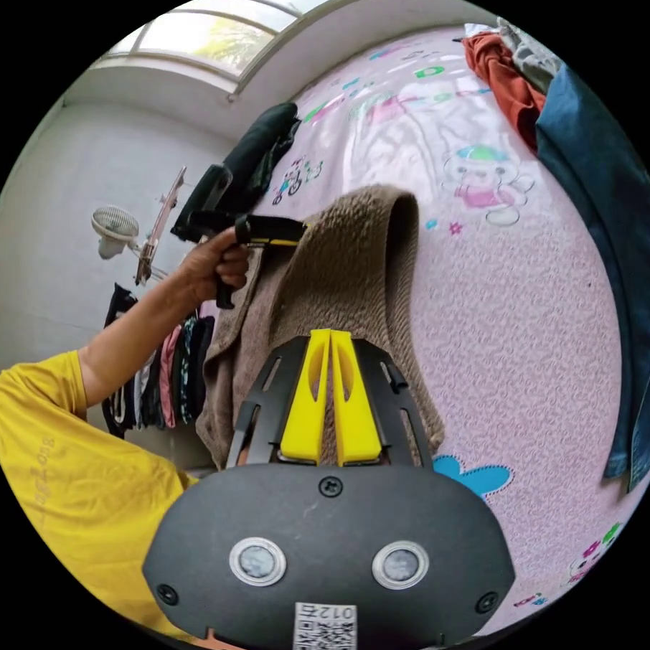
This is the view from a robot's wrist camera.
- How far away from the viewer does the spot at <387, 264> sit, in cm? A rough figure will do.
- About 20 centimeters
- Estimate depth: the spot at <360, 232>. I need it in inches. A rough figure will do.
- About 7 inches
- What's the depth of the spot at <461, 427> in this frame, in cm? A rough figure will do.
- About 13 centimeters
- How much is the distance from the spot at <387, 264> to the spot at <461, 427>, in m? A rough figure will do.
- About 0.17 meters
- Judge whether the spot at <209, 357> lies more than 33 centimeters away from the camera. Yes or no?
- Yes
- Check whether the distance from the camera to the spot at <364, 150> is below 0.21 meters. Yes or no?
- No
